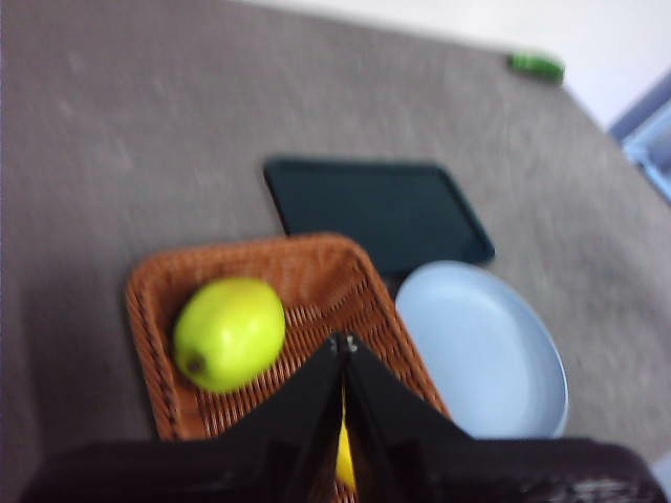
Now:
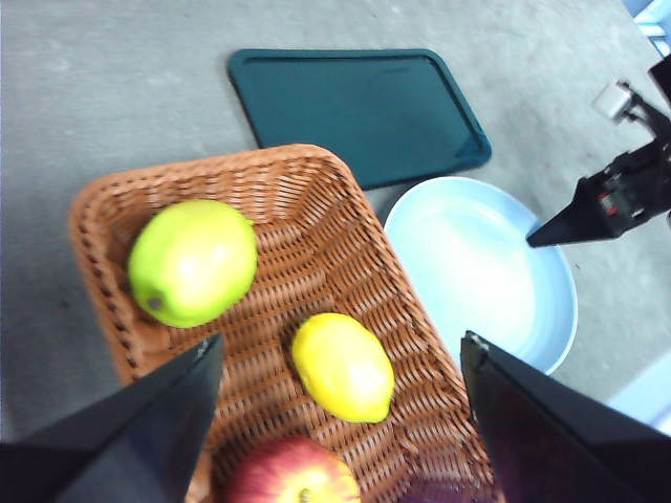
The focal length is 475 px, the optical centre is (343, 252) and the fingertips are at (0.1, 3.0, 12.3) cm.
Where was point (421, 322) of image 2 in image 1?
[433, 398]
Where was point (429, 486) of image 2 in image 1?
out of view
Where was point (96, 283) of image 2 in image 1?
[147, 346]
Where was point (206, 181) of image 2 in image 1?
[243, 262]
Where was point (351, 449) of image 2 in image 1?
out of view
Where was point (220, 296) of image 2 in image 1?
[253, 363]
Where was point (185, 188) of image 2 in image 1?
[225, 267]
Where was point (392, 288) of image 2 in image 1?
[407, 368]
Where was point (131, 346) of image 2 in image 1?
[171, 403]
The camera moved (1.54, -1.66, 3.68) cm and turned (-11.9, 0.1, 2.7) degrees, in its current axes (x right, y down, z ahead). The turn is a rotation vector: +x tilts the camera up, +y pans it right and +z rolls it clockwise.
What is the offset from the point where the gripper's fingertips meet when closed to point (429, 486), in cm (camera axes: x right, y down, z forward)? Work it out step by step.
In image 1: out of view, so can't triangulate
Depth by eye ≈ 33.7 cm
Right of the camera = (x − centre x) × depth / focal length = (429 − 343) × 33.7 / 475 = 6.1 cm
Down from the camera = (y − centre y) × depth / focal length = (486 − 252) × 33.7 / 475 = 16.6 cm
From the fingertips = (right, down, depth) − fingertips = (6.1, 16.6, 33.7) − (0.1, 3.0, 12.3) = (6.0, 13.6, 21.4) cm
Between the fingers? no
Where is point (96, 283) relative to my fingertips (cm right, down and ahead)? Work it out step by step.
In image 1: (147, 346)
Lens distortion: small
With the camera's turn undone = (147, 346) rotated by (11.9, -0.1, -2.7) degrees = (152, 255)
Disparity in x = 152 − 96 = 56 px
Pixels from centre = 152 − 343 = -191 px
Depth = (focal length × move right − pixels from centre × move ahead) / disparity = (475 × 1.54 − (-191) × 3.68) / 56 = (731.5 − (-702.88)) / 56 = 1434.38 / 56 = 25.6 cm
Right of the camera ≈ -13.1 cm
Down from the camera ≈ 1.7 cm
From the fingertips = (right, down, depth) − fingertips = (-13.1, 1.7, 25.6) − (0.1, 3.0, 12.3) = (-13.2, -1.3, 13.3) cm
Between the fingers? no
